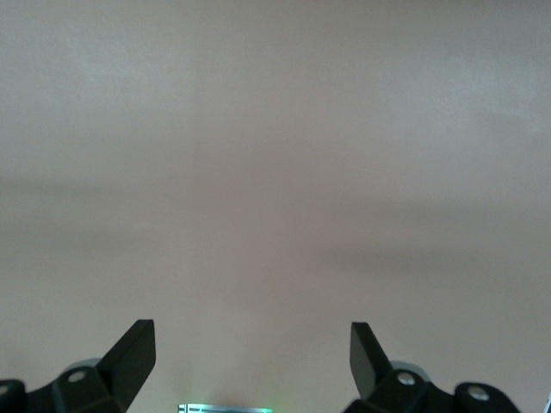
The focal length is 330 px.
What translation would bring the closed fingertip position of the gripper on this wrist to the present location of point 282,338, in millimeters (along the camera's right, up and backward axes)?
(21, -193, -478)

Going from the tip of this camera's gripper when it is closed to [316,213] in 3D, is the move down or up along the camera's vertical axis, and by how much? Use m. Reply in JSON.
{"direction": "up", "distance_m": 0.049}

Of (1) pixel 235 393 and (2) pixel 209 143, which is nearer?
(2) pixel 209 143

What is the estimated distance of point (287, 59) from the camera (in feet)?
1.713

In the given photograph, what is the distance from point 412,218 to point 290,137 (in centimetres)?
25.9

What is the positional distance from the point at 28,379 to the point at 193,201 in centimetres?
50.3

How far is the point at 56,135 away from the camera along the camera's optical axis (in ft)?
1.785

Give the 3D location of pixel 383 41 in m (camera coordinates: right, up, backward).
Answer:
(0.165, 0.260, -0.517)

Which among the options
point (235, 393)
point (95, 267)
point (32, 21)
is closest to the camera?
point (32, 21)

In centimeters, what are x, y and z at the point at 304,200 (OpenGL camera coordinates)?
(4.6, 1.2, -57.7)

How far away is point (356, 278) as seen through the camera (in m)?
0.613

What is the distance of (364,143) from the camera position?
0.555 meters

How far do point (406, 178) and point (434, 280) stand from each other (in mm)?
203

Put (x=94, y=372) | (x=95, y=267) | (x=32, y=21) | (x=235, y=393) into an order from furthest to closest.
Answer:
(x=235, y=393) > (x=95, y=267) > (x=32, y=21) > (x=94, y=372)

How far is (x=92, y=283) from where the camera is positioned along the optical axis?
609 mm

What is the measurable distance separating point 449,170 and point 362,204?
0.523 ft

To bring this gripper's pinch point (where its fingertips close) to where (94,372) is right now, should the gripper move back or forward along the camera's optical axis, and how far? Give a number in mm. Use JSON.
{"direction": "back", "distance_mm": 53}

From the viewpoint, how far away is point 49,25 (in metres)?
0.505

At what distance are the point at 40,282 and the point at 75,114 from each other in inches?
12.49

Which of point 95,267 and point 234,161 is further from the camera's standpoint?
point 95,267

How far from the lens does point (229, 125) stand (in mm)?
545

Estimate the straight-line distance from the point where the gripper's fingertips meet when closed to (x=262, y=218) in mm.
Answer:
422

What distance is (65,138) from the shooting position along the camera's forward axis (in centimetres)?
54.6

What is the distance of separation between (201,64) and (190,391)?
0.618 meters

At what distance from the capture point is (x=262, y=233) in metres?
0.590

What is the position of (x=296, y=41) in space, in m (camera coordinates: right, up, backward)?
(0.029, 0.259, -0.516)

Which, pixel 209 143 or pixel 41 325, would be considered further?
pixel 41 325
